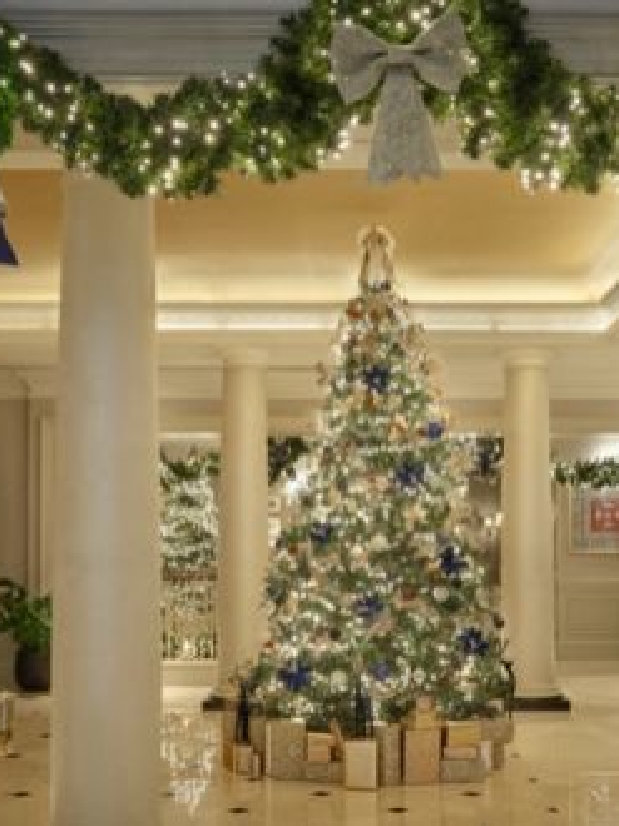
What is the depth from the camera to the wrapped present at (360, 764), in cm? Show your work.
Edge pixels: (360, 738), (360, 790)
True size across the view ~ 33.9 cm
Apparent size = 790 - 738 = 52 px
Focal length ~ 1430 px
Depth = focal length * true size / apparent size = 1430 * 33.9 / 52 = 932.2 cm
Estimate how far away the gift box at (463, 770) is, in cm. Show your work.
Edge pixels: (439, 771), (487, 770)
True size across the view ~ 32.6 cm
Apparent size = sqrt((487 - 439)**2 + (771 - 770)**2) = 48 px
Depth = focal length * true size / apparent size = 1430 * 32.6 / 48 = 971.2 cm
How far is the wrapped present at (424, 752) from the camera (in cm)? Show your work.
Edge pixels: (422, 727), (422, 785)
True size across the view ~ 39.2 cm
Apparent size = 785 - 727 = 58 px
Depth = focal length * true size / apparent size = 1430 * 39.2 / 58 = 966.5 cm
